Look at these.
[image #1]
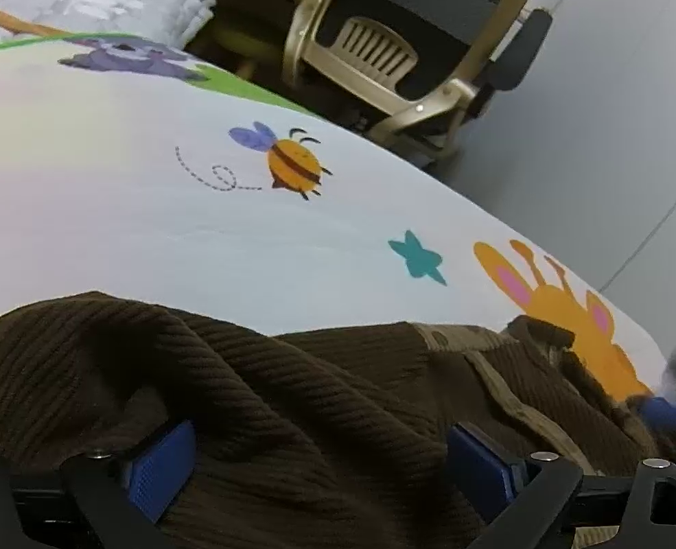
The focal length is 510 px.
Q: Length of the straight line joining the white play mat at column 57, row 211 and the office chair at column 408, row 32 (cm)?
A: The Euclidean distance from the white play mat at column 57, row 211 to the office chair at column 408, row 32 measures 115 cm.
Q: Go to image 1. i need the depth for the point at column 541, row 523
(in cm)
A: Along the camera's viewing axis, the point at column 541, row 523 is 7 cm out.
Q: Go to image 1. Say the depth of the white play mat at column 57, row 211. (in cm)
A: The white play mat at column 57, row 211 lies at roughly 20 cm from the camera.
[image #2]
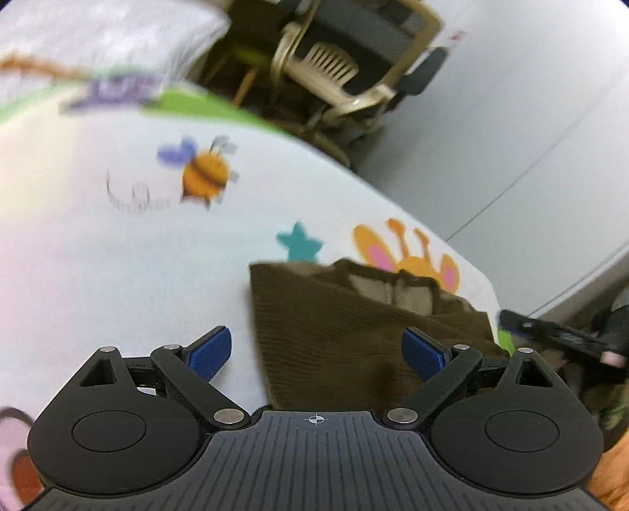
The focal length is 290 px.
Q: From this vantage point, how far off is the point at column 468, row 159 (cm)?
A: The camera sees the point at column 468, row 159 at a depth of 93 cm.
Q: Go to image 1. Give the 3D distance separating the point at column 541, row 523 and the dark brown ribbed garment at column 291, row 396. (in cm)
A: In the real scene, the point at column 541, row 523 and the dark brown ribbed garment at column 291, row 396 are separated by 8 cm, point to point.
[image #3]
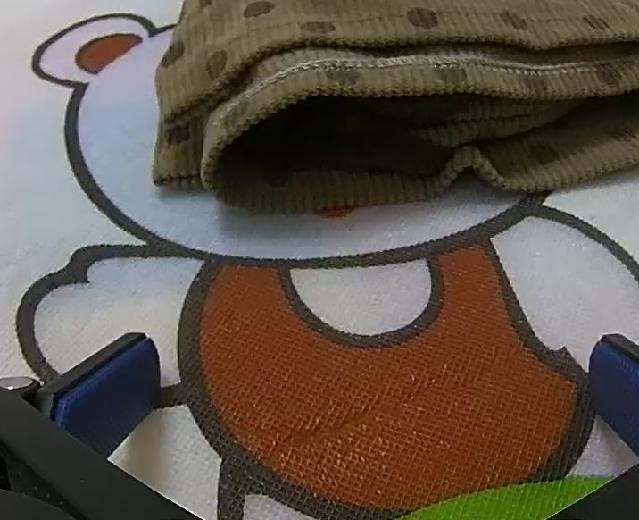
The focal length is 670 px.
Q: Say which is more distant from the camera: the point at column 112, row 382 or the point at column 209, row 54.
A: Out of the point at column 112, row 382 and the point at column 209, row 54, the one further from the camera is the point at column 209, row 54.
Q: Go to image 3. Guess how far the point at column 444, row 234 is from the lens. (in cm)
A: The point at column 444, row 234 is at a depth of 19 cm.
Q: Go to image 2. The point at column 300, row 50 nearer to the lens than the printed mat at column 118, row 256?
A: No.
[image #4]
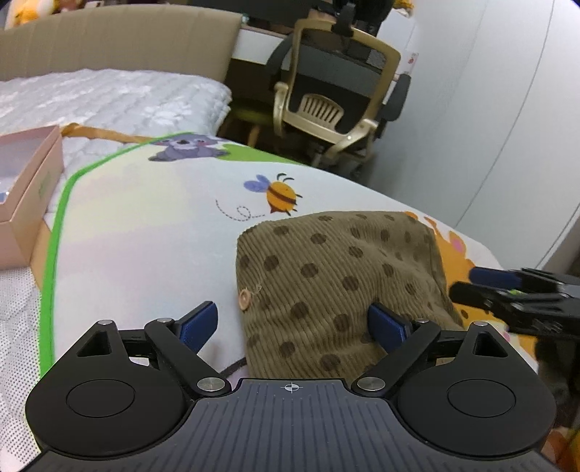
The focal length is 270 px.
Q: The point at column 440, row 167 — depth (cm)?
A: Measured from the camera, the point at column 440, row 167 is 104 cm away.
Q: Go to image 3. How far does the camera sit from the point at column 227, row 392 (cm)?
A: Measured from the camera, the point at column 227, row 392 is 16 cm away.
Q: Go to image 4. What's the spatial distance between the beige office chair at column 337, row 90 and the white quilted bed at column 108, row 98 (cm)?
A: The estimated distance from the white quilted bed at column 108, row 98 to the beige office chair at column 337, row 90 is 96 cm.
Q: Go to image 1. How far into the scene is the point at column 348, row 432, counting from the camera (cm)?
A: Looking through the camera, the point at column 348, row 432 is about 14 cm away.
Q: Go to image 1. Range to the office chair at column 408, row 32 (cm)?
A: The z-distance from the camera to the office chair at column 408, row 32 is 116 cm.
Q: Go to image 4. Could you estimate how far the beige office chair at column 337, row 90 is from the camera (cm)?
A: The camera sees the beige office chair at column 337, row 90 at a depth of 111 cm.
